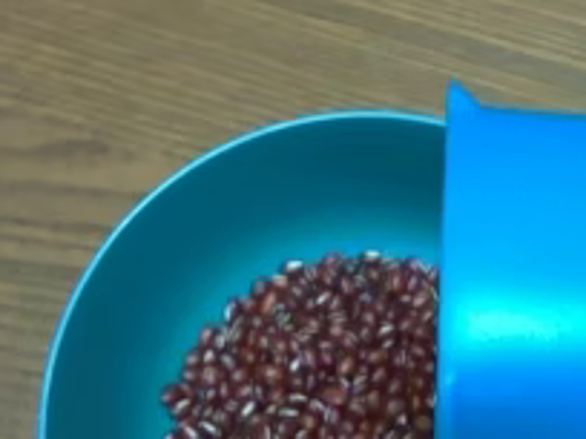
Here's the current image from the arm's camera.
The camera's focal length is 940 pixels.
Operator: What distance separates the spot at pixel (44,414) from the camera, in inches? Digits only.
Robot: 9.7
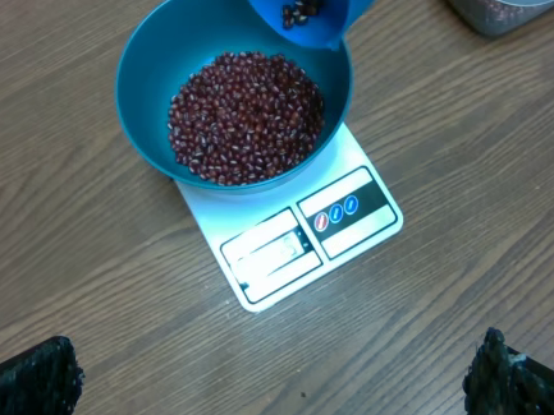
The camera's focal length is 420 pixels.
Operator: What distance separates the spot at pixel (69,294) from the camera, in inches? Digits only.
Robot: 14.1
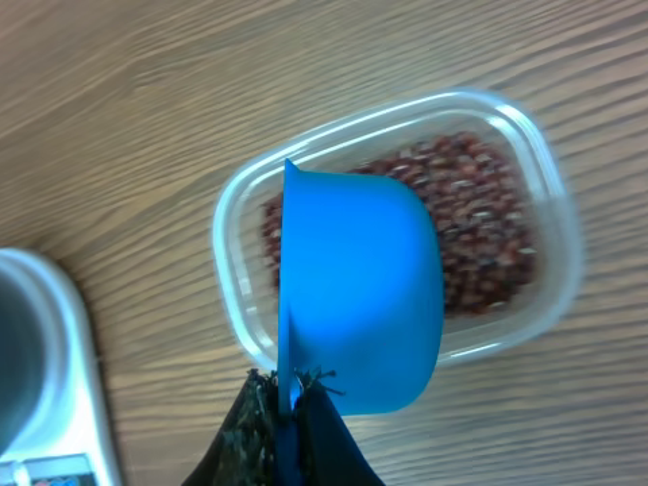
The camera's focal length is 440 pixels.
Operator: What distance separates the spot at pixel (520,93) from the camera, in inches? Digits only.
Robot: 9.9
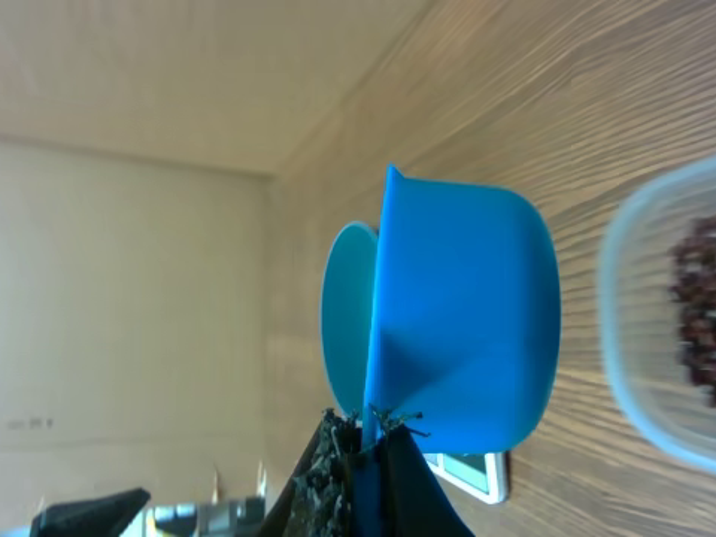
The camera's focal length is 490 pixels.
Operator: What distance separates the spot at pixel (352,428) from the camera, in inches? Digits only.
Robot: 3.3
